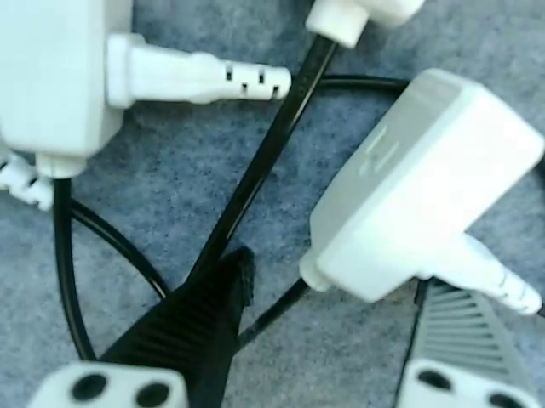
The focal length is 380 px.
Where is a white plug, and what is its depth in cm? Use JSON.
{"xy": [449, 148], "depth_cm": 6.9}
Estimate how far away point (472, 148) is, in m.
0.068
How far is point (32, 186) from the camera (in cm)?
9.2
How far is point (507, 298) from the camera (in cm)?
9.6
